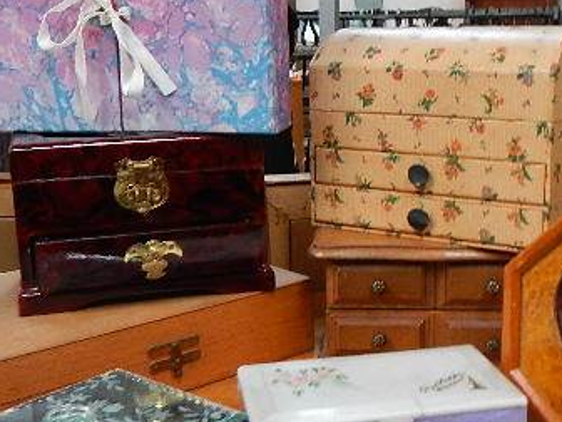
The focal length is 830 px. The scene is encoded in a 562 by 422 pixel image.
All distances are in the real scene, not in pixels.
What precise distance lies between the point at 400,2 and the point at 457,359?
23.6 ft

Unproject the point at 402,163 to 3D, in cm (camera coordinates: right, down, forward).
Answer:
(16, -6, 110)

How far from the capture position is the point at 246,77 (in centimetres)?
104

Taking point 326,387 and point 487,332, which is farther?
point 487,332

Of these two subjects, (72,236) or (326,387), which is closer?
(326,387)

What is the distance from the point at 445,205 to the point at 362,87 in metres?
0.19

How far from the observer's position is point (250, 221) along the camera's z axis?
3.65 feet

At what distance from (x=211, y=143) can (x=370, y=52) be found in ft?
0.81

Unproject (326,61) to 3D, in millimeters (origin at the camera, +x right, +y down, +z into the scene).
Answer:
(63, -205, 1133)

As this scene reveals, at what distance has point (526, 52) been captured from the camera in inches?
39.3

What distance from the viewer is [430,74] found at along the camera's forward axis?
1054mm

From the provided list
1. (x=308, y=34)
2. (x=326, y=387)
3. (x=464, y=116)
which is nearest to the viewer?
(x=326, y=387)

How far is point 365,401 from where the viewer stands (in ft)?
2.59

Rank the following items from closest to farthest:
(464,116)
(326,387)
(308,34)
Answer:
(326,387) → (464,116) → (308,34)

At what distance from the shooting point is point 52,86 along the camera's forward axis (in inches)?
43.2

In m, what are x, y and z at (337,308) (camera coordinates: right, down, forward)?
(0.07, 0.13, 1.07)

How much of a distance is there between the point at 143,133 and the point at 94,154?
75 mm

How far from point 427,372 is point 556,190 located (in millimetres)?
317

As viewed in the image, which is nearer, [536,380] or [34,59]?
[536,380]

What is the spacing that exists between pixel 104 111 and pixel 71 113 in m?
0.04

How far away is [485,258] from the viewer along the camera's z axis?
1.03 m

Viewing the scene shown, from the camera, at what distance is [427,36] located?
1.10 metres

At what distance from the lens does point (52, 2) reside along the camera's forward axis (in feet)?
3.51
